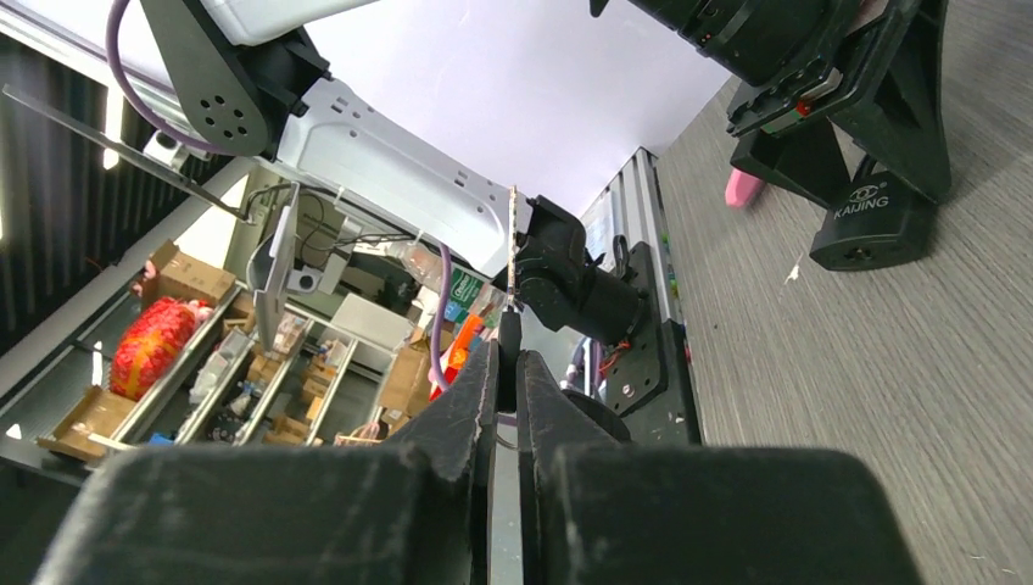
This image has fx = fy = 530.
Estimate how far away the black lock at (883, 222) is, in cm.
27.0
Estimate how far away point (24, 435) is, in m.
3.33
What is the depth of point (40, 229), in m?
3.18
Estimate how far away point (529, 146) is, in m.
0.74
